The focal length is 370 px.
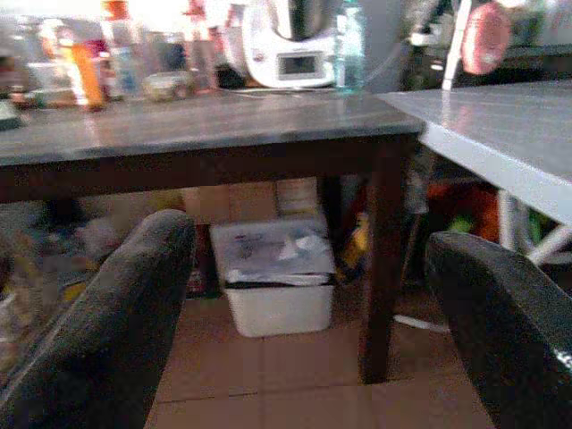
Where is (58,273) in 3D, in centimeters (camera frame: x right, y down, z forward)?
(-75.4, 19.1, 117.1)

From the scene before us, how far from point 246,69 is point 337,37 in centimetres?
38.0

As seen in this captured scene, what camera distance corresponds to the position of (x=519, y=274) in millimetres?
74

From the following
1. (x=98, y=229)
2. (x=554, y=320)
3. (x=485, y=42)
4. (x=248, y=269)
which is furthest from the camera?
(x=98, y=229)

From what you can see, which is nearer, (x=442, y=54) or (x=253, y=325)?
(x=442, y=54)

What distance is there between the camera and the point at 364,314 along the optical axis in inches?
34.64

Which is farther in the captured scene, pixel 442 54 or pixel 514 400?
pixel 442 54

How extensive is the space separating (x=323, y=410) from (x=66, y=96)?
3.588 feet

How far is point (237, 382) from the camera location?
3.309ft

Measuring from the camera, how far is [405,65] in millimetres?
1189

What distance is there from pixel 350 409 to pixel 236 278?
45.2 centimetres

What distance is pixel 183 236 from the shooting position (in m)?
0.09

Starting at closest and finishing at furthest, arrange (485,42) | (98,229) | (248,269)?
(485,42), (248,269), (98,229)

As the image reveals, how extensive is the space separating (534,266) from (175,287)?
79mm

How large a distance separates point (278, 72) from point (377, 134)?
443mm

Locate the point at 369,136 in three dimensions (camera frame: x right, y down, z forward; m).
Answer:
(0.137, -0.134, 0.620)

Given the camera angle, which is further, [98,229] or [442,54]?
[98,229]

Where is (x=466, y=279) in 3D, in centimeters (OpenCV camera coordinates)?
(4.2, 1.5, 8.4)

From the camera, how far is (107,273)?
7.0cm

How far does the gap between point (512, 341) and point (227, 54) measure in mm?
1191

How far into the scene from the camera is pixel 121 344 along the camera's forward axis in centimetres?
6.0

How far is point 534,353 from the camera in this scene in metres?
0.06

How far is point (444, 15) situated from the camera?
3.188 feet
